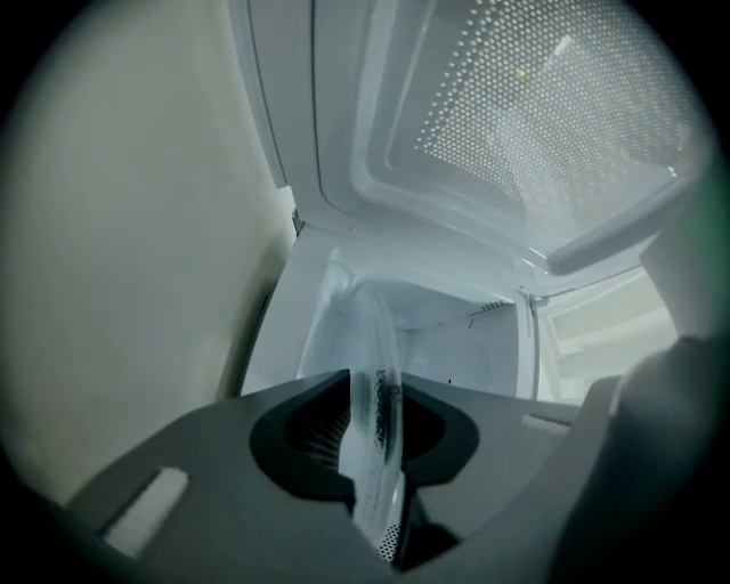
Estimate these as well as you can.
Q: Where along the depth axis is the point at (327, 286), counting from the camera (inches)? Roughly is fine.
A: 5 in
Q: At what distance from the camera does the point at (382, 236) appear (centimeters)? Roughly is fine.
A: 11 cm
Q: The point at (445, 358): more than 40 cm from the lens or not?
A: no
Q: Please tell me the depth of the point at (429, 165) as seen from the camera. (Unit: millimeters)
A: 64 mm
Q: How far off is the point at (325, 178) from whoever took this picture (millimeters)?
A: 74 mm
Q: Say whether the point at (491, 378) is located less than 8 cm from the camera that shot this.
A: no
